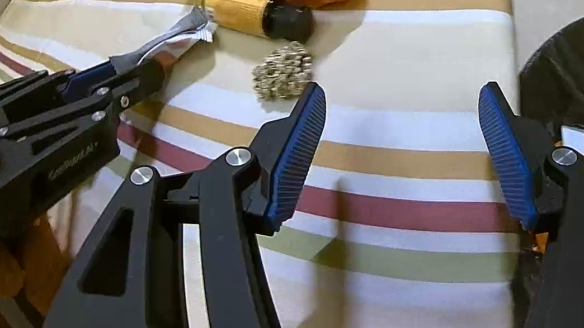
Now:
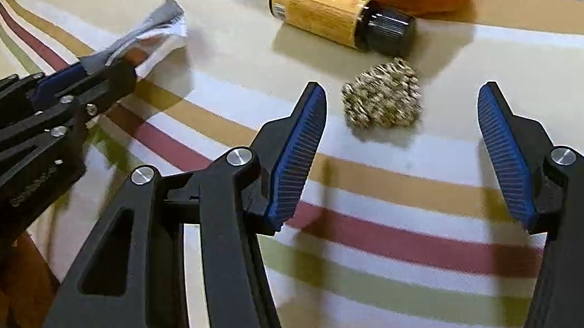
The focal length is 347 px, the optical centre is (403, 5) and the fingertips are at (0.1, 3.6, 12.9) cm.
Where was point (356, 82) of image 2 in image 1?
[262, 64]
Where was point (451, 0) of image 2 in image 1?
out of view
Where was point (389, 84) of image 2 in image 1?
[283, 62]
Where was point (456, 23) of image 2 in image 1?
[349, 11]
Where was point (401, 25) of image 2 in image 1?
[296, 14]
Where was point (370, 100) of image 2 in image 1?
[270, 77]
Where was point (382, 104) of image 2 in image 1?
[278, 79]
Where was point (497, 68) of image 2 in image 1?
[387, 46]
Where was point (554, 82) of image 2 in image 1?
[435, 54]
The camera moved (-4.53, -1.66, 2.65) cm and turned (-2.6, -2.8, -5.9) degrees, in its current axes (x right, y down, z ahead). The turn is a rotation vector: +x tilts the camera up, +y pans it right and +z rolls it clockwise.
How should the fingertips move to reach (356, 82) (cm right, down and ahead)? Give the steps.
Match in image 1: (262, 64)
Lens distortion: too large to triangulate
Estimated depth: about 13.7 cm
Right of the camera = (x - centre x) * depth / focal length = (356 - 403) * 13.7 / 347 = -1.9 cm
Down from the camera = (y - centre y) * depth / focal length = (82 - 5) * 13.7 / 347 = 3.0 cm
Offset = (right, down, depth) - fingertips = (-1.9, 3.0, 13.7) - (0.1, 3.6, 12.9) = (-2.0, -0.6, 0.8) cm
Between the fingers? maybe
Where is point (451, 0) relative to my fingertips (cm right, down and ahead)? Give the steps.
Match in image 1: out of view, so can't triangulate
Estimated depth: about 15.5 cm
Right of the camera = (x - centre x) * depth / focal length = (451 - 403) * 15.5 / 347 = 2.1 cm
Down from the camera = (y - centre y) * depth / focal length = (0 - 5) * 15.5 / 347 = -0.2 cm
Offset = (right, down, depth) - fingertips = (2.1, -0.2, 15.5) - (0.1, 3.6, 12.9) = (2.0, -3.8, 2.6) cm
Between the fingers? no
